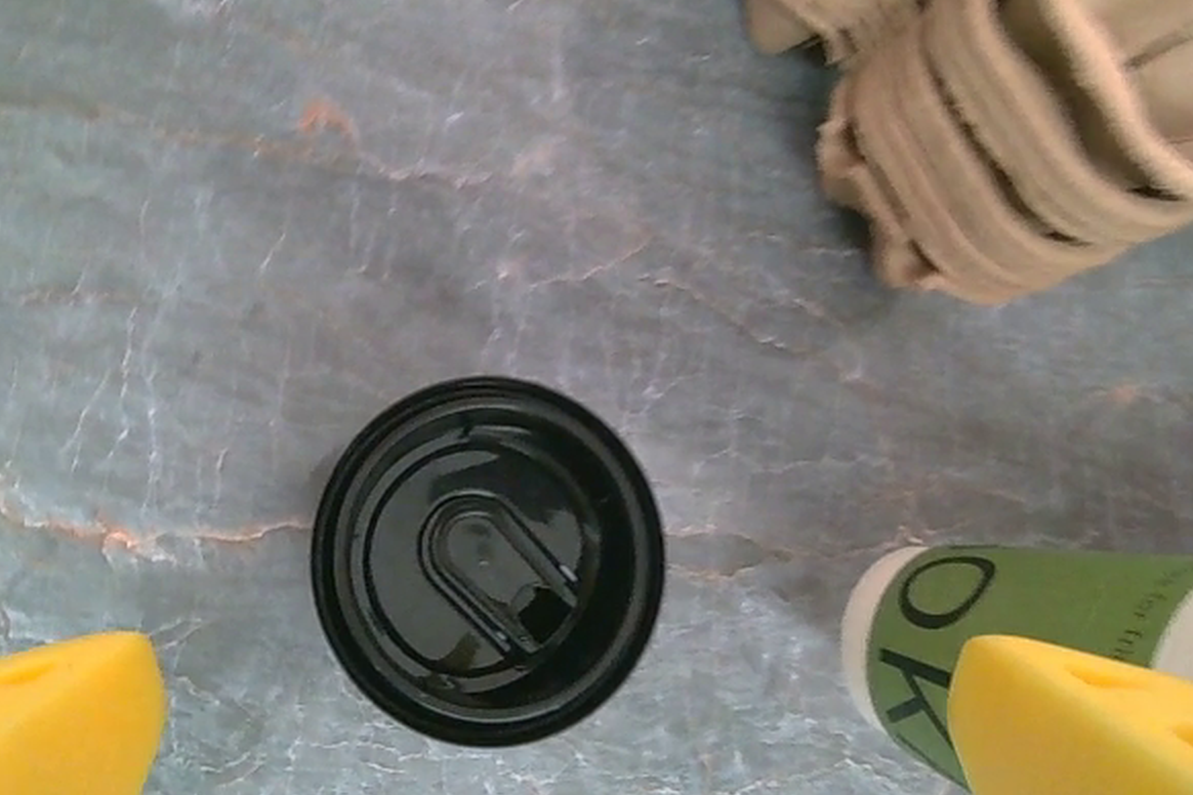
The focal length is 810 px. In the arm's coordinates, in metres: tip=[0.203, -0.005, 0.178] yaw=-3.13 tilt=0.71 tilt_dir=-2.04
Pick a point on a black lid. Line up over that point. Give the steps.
Black lid: pixel (488, 560)
Going straight down, the gripper lands at: (384, 585)
Offset right in the picture ≈ 0.029 m
Offset up in the picture ≈ 0.005 m
Picture right, in the arm's axes = (cos(yaw), sin(yaw)) = (cos(-3.13), sin(-3.13)) = (-1.000, -0.012)
Picture up, in the arm's axes = (-sin(yaw), cos(yaw)) = (0.012, -1.000)
Move = offset right × picture right + offset up × picture up = 0.029 × (-1.000, -0.012) + 0.005 × (0.012, -1.000) = (-0.029, -0.005) m
Goal = tip + move = (0.203, -0.005) + (-0.029, -0.005) = (0.174, -0.010) m
Distance to move = √((-0.029)² + (-0.005)²) = 0.029 m
Lined up already (within 0.02 m)? 0.029 ≥ 0.02, so no
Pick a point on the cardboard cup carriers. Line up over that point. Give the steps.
Cardboard cup carriers: pixel (1005, 66)
Going straight down, the gripper lands at: (384, 585)
Offset right in the picture ≈ 0.164 m
Offset up in the picture ≈ 0.142 m
Picture right, in the arm's axes = (cos(yaw), sin(yaw)) = (cos(-3.13), sin(-3.13)) = (-1.000, -0.012)
Picture up, in the arm's axes = (-sin(yaw), cos(yaw)) = (0.012, -1.000)
Move = offset right × picture right + offset up × picture up = 0.164 × (-1.000, -0.012) + 0.142 × (0.012, -1.000) = (-0.162, -0.144) m
Goal = tip + move = (0.203, -0.005) + (-0.162, -0.144) = (0.041, -0.149) m
Distance to move = √((-0.162)² + (-0.144)²) = 0.217 m
Lined up already (within 0.02 m)? 0.217 ≥ 0.02, so no
